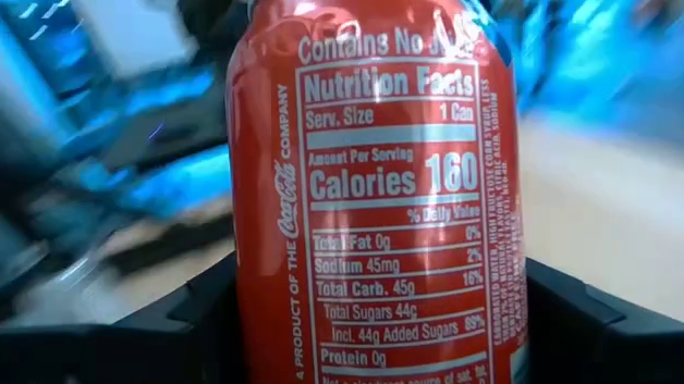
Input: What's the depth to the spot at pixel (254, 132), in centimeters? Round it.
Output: about 6 cm
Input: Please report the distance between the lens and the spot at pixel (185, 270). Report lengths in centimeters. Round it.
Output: about 58 cm
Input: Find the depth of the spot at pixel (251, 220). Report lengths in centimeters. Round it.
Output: about 7 cm
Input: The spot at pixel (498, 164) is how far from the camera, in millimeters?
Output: about 64 mm
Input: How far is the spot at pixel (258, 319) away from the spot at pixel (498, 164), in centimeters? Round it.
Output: about 5 cm
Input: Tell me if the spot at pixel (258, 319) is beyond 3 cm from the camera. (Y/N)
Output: Y
